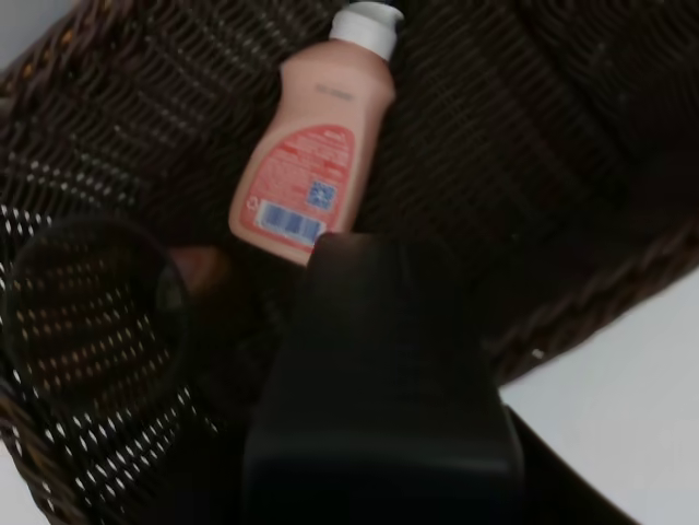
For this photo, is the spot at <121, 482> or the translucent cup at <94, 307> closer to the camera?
the spot at <121, 482>
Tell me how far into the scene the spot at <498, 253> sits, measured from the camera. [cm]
29.4 cm
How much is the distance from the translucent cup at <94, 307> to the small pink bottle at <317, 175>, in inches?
4.9 in
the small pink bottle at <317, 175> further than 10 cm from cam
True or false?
true
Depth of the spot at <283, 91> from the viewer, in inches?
11.4 in
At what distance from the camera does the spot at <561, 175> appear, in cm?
28.9 cm
